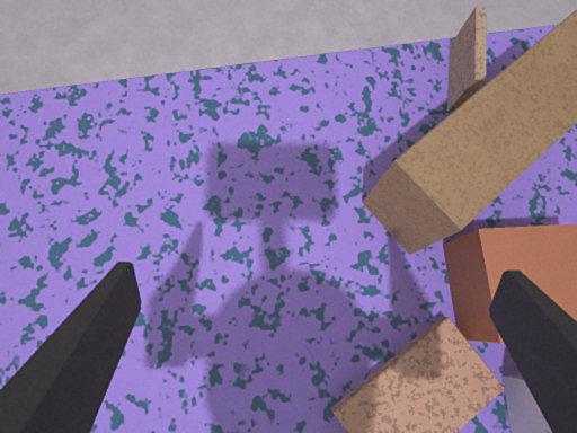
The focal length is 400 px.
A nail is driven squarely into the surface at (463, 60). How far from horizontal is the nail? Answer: 0°
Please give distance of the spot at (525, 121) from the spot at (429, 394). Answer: 0.141m
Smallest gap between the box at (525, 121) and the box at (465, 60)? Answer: 0.005m
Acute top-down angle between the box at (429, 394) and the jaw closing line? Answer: 37°
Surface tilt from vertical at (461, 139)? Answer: 90°
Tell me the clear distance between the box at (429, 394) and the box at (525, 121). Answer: 0.038m
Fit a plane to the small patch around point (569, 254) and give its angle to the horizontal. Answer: 0°
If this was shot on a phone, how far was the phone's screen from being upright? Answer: 75°
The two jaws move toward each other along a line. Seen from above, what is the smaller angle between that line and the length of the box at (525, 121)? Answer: 42°
